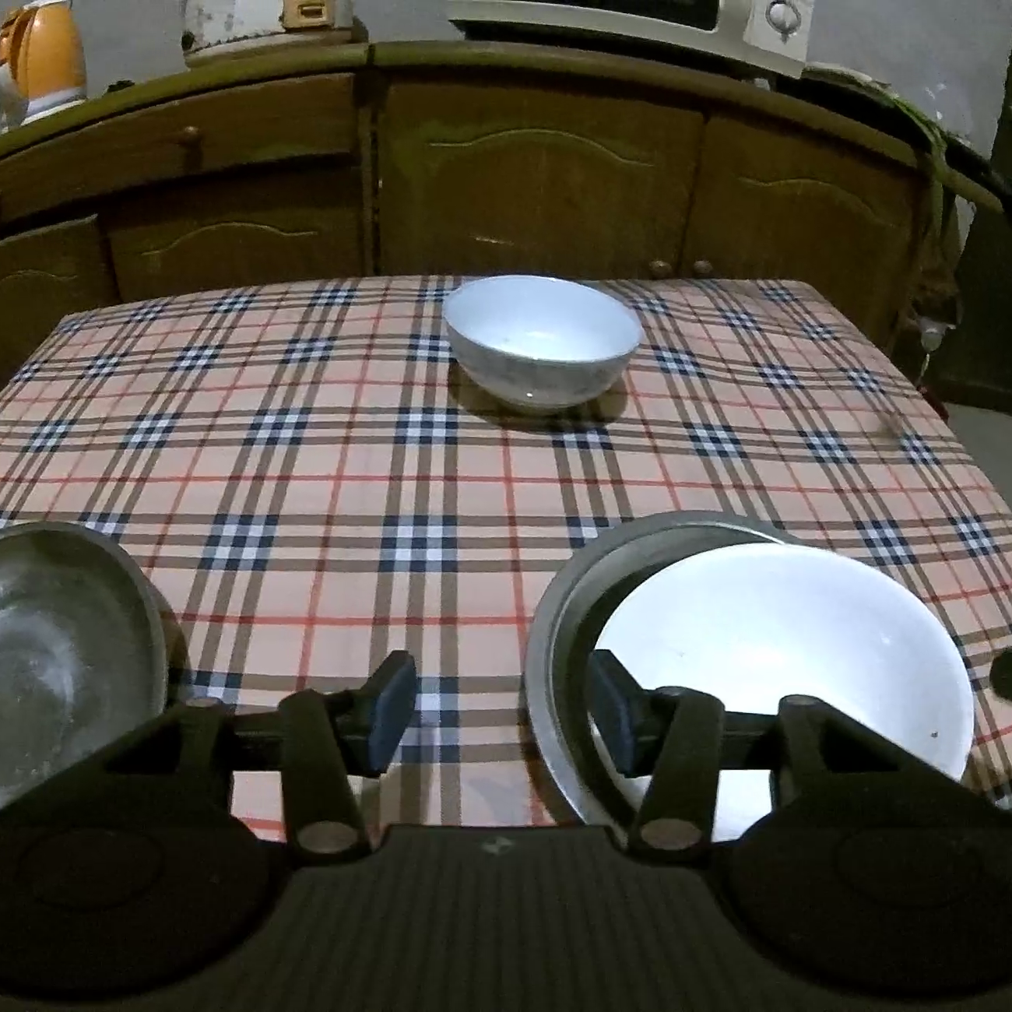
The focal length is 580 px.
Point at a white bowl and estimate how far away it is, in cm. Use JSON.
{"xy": [542, 342], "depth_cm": 37.1}
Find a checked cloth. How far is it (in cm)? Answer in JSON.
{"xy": [348, 482], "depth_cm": 30.0}
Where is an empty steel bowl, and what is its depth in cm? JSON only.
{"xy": [13, 669], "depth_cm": 19.7}
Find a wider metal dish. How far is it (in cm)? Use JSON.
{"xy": [566, 592], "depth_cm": 23.1}
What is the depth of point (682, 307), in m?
0.474
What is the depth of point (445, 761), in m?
0.201
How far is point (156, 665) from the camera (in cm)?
19.3
